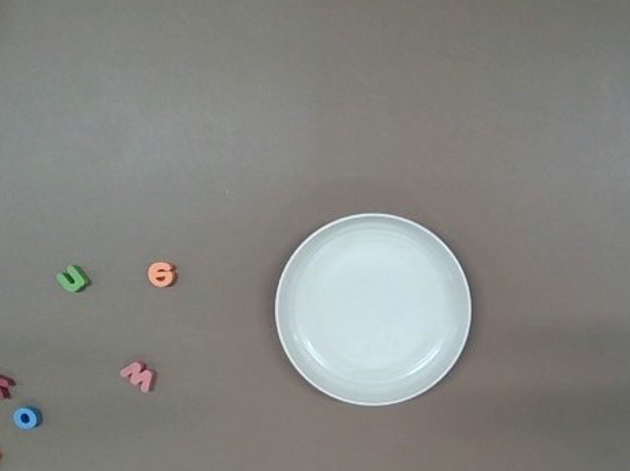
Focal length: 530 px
What's the beige plate's width?
=> 7.8 inches
Compute the depth of the beige plate in camera coordinates.
=> 21.7 inches
